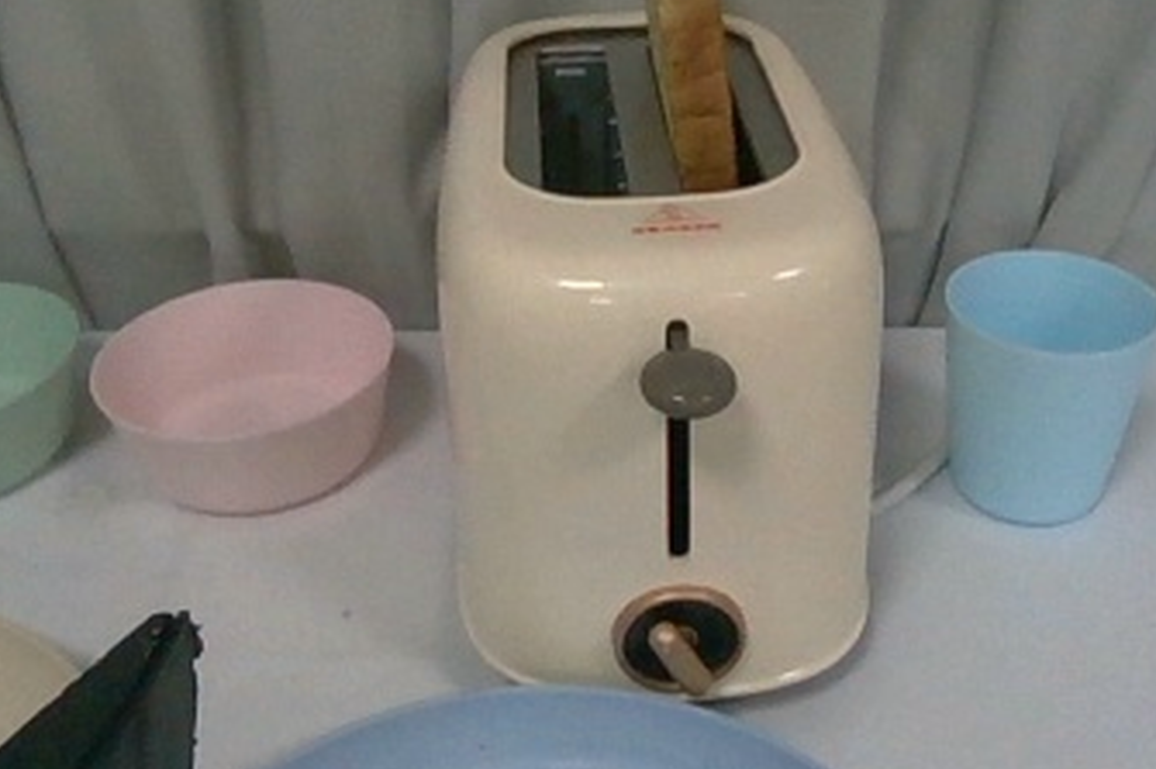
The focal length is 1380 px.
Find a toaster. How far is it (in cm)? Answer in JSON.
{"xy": [664, 350], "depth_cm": 35.2}
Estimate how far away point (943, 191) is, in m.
0.586
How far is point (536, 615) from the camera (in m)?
0.406
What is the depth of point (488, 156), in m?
0.422
